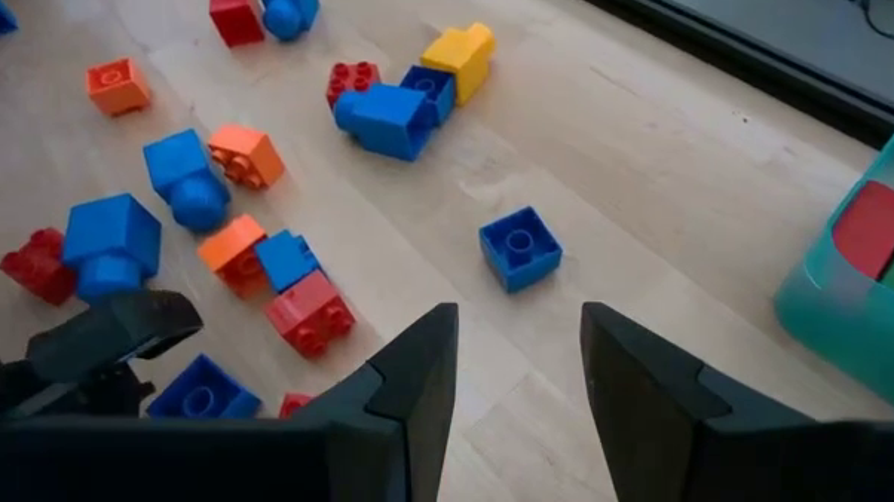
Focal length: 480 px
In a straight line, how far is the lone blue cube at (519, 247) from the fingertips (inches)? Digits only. 5.7
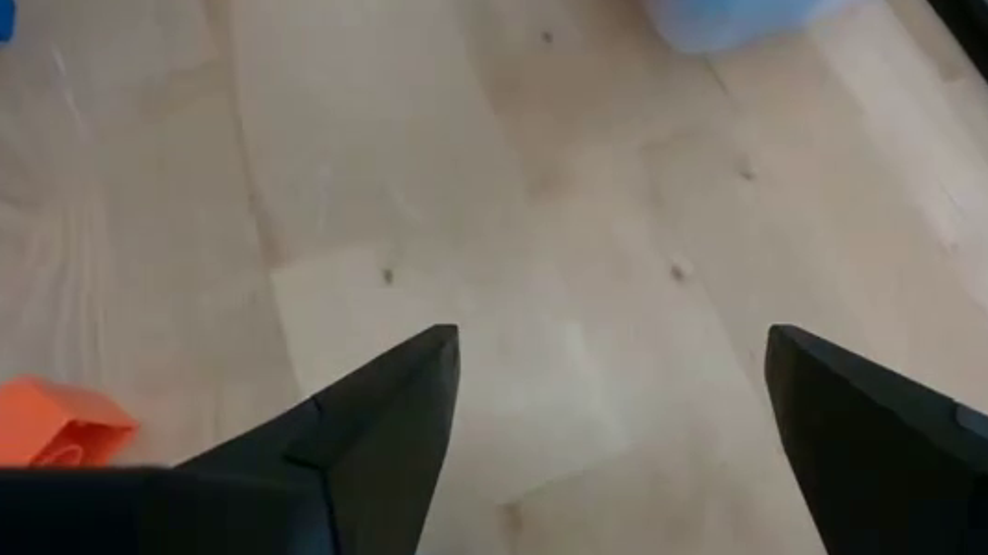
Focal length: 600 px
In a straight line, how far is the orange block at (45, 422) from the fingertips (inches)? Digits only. 6.0
